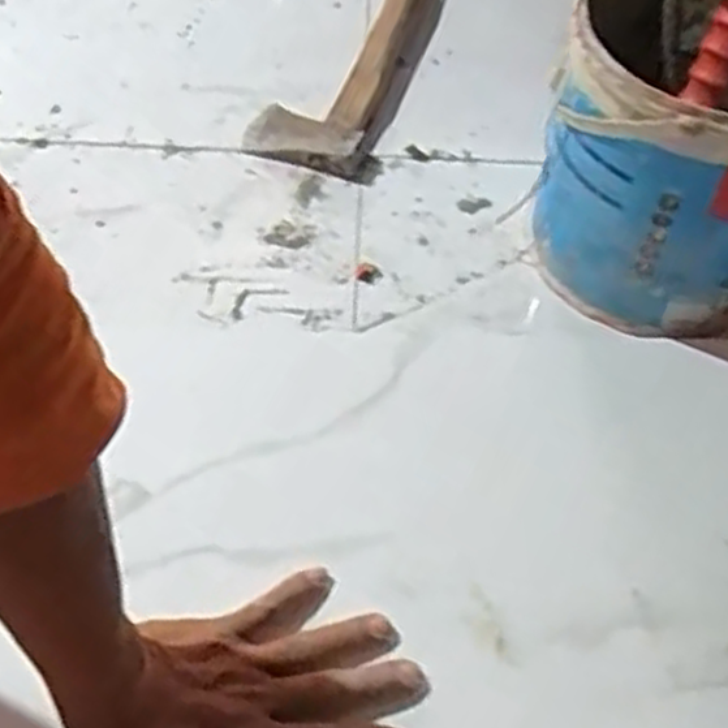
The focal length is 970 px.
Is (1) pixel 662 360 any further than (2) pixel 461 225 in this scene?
No

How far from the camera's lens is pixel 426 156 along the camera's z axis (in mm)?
770

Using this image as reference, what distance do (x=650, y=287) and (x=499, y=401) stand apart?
0.125 m

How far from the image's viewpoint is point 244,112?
31.43 inches

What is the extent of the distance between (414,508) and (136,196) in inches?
13.02

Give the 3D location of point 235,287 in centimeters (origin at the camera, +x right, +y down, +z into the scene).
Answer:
(-9.1, -5.4, 68.7)

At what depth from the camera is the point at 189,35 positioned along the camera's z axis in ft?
2.853

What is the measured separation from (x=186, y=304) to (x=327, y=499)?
18.5 cm

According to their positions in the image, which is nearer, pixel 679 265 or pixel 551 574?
pixel 551 574

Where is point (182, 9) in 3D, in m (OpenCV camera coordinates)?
(-0.171, -0.334, 0.905)

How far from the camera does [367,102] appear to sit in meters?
0.784

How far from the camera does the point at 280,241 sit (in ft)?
2.340

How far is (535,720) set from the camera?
1.676 feet

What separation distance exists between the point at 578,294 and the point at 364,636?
0.292 m

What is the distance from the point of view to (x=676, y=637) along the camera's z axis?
0.535 metres

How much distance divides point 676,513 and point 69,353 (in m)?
0.376

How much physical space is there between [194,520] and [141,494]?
0.126 feet

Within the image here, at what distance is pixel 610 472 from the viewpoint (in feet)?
1.954

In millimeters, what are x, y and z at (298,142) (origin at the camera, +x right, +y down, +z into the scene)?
(-51, -173, 756)

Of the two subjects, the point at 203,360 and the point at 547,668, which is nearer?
the point at 547,668

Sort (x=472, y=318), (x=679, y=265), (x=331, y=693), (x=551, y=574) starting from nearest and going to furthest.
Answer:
1. (x=331, y=693)
2. (x=551, y=574)
3. (x=679, y=265)
4. (x=472, y=318)

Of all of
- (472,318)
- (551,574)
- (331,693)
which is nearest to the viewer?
(331,693)

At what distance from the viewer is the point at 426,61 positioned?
87.2 centimetres
